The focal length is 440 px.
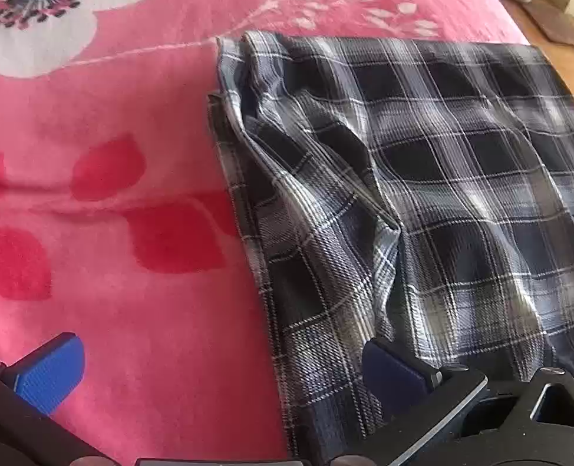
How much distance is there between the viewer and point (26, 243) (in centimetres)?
20.5

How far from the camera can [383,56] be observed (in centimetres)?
27.6

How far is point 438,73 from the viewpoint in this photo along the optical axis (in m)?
0.278

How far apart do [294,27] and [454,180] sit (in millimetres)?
159

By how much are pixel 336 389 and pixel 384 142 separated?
0.143 m

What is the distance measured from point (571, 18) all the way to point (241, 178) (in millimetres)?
1776

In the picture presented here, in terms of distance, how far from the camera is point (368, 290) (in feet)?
0.605

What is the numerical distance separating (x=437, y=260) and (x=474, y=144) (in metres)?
0.094

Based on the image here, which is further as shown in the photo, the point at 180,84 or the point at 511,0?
the point at 511,0

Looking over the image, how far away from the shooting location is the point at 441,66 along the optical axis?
0.281 meters

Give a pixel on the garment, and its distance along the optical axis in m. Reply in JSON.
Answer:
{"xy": [445, 201], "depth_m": 0.219}

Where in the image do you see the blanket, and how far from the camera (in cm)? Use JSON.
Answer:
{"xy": [43, 155], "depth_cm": 23.2}

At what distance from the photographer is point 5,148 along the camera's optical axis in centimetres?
23.0

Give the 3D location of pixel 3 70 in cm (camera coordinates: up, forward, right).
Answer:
(12.2, 26.1, -20.4)

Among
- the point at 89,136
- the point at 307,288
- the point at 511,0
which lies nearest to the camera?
the point at 307,288

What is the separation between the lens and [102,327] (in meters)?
0.191

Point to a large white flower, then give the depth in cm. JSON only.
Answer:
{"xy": [46, 2], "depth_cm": 30.5}

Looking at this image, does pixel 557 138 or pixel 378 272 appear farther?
pixel 557 138

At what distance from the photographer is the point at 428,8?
0.332m

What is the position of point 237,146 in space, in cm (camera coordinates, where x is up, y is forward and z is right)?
(4.6, 23.4, -2.6)
